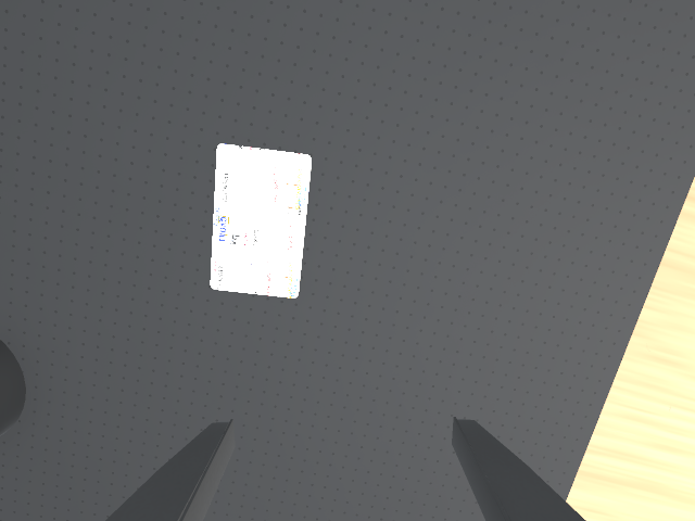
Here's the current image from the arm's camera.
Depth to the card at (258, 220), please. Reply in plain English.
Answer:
I'd estimate 190mm.
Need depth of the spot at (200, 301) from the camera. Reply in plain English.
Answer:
Roughly 199mm.
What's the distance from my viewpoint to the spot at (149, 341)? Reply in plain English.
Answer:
203mm, roughly.
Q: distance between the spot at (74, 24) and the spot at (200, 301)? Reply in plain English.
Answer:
That's roughly 163mm.
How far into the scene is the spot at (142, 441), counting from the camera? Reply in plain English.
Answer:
The spot at (142, 441) sits about 215mm away.
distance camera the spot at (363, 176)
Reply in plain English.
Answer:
I'd estimate 188mm.
